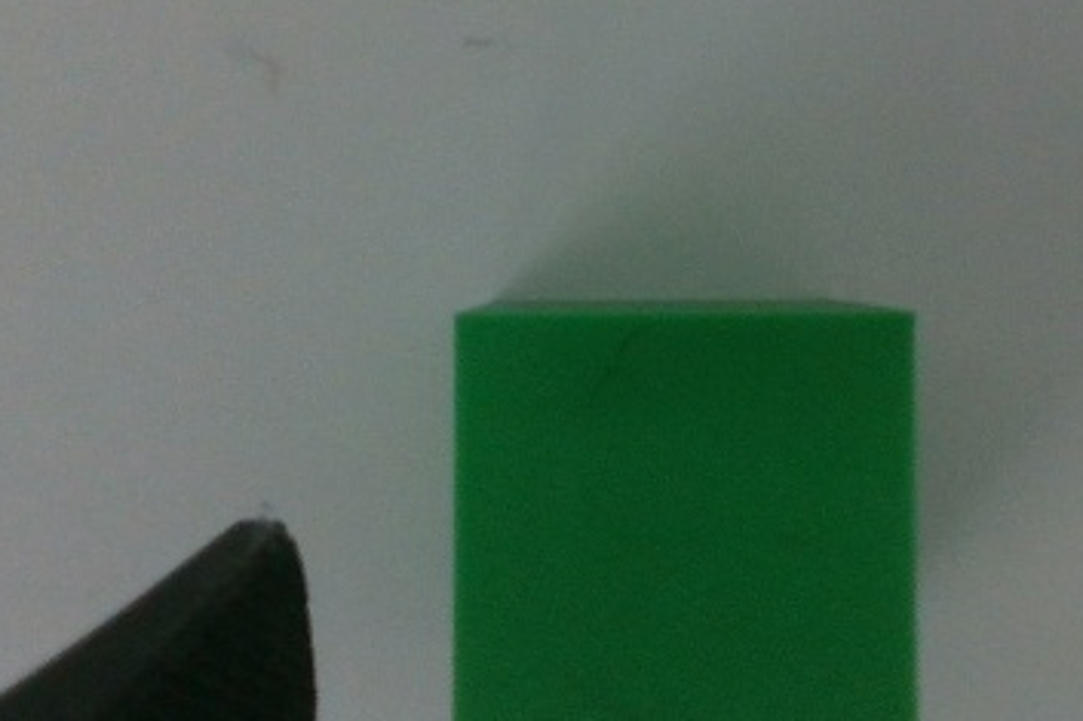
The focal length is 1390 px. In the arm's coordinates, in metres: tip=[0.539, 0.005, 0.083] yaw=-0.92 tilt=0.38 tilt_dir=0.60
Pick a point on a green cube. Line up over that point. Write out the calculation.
Green cube: at (688, 541)
Spot straight below the gripper: (714, 571)
Error right in the image ≈ -0.003 m
Error up in the image ≈ 0.003 m
Image right, in the arm's axes = (cos(yaw), sin(yaw)) = (cos(-0.92), sin(-0.92)) = (0.606, -0.796)
Image up, in the arm's axes = (-sin(yaw), cos(yaw)) = (0.796, 0.606)
Move = error right * image right + error up * image up = -0.003 * (0.606, -0.796) + 0.003 * (0.796, 0.606) = (0.001, 0.004) m
New position = tip + move = (0.539, 0.005) + (0.001, 0.004) = (0.540, 0.009) m
Distance to move = sqrt(0.001^2 + 0.004^2) = 0.004 m
Lined up before moving (within 0.02 m)? 0.004 < 0.02, so yes
